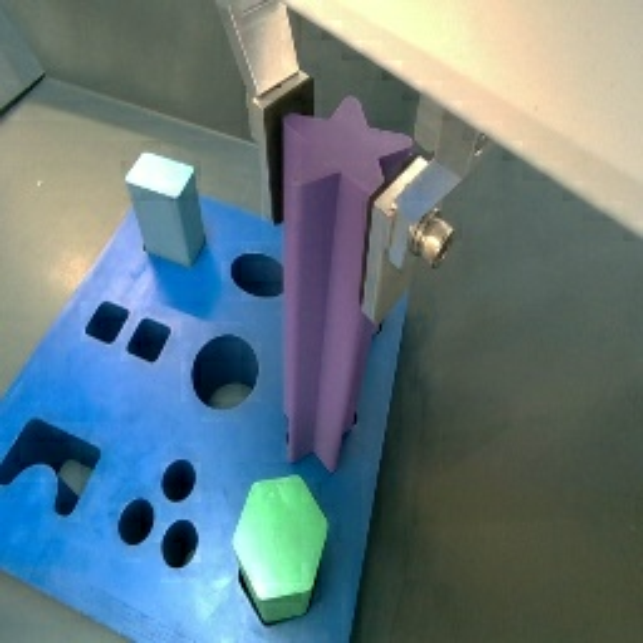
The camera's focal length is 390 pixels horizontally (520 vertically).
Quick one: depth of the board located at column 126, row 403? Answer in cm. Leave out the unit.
24.3

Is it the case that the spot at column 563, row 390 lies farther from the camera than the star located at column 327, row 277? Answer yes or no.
Yes.

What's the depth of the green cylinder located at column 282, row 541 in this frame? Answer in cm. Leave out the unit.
16.5

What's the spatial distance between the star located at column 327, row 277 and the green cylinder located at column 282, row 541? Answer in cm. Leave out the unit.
8.6

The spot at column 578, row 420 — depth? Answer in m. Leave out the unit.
0.193

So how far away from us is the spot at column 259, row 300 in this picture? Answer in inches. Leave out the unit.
11.3

